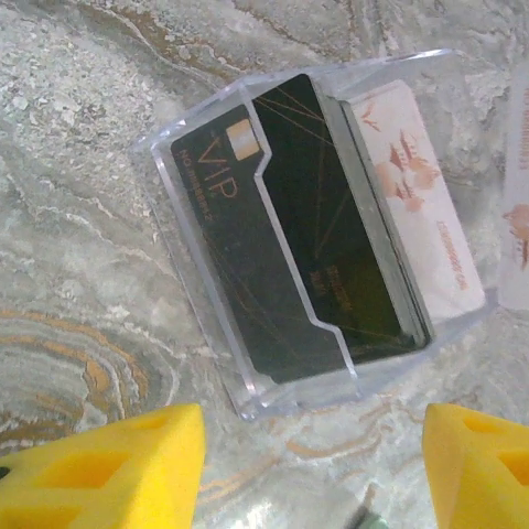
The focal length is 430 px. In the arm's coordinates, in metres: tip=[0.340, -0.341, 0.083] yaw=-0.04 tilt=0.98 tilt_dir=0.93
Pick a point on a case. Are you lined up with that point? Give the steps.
Case: at (249, 276)
Where the gripper would land if lowered straight down: (184, 418)
Gap right in the image ≈ 0.008 m
Gap up in the image ≈ 0.045 m
Image right, in the arm's axes = (cos(yaw), sin(yaw)) = (cos(-0.04), sin(-0.04)) = (0.999, -0.040)
Image up, in the arm's axes = (-sin(yaw), cos(yaw)) = (0.040, 0.999)
Move = gap right × image right + gap up × image up = 0.008 × (0.999, -0.040) + 0.045 × (0.040, 0.999) = (0.010, 0.045) m
New position = tip + move = (0.340, -0.341) + (0.010, 0.045) = (0.350, -0.296) m
Length of the move = √(0.010² + 0.045²) = 0.046 m
Lined up (within 0.02 m)? 0.046 ≥ 0.02, so no
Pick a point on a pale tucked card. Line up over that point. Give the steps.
Pale tucked card: at (386, 112)
Where the gripper would land if lowered straight down: (184, 418)
Gap right in the image ≈ 0.041 m
Gap up in the image ≈ 0.105 m
Image right, in the arm's axes = (cos(yaw), sin(yaw)) = (cos(-0.04), sin(-0.04)) = (0.999, -0.040)
Image up, in the arm's axes = (-sin(yaw), cos(yaw)) = (0.040, 0.999)
Move = gap right × image right + gap up × image up = 0.041 × (0.999, -0.040) + 0.105 × (0.040, 0.999) = (0.045, 0.103) m
New position = tip + move = (0.340, -0.341) + (0.045, 0.103) = (0.385, -0.238) m
Length of the move = √(0.045² + 0.103²) = 0.112 m
Lined up before moving (within 0.02 m)? 0.112 ≥ 0.02, so no
